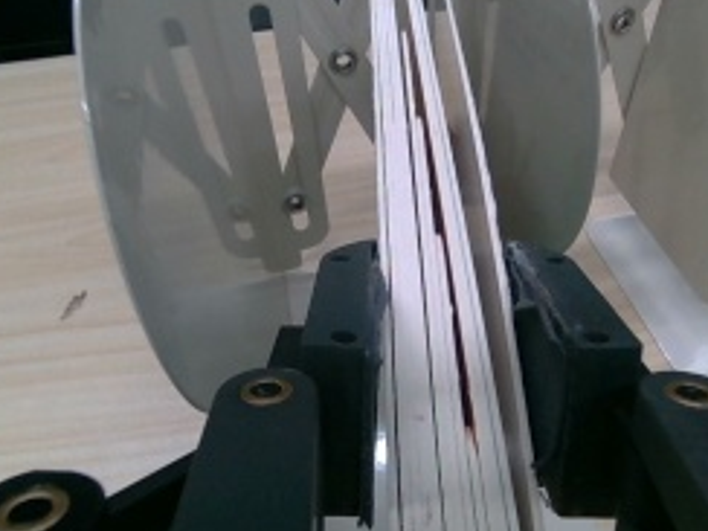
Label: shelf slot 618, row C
What distance is point x=146, y=422 from the camera at? Answer in centimeters. Answer in JSON. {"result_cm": 22.9}
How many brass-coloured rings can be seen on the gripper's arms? Three rings
Looking at this photo, what's the depth of the scissor links located at x=340, y=59? Answer in centimeters. Answer in JSON. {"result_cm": 20.9}
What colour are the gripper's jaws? Black
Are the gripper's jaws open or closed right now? The gripper is partly open, with its jaws on either side of some thin, pale-edged items.
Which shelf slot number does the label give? The label gives shelf slot 618.
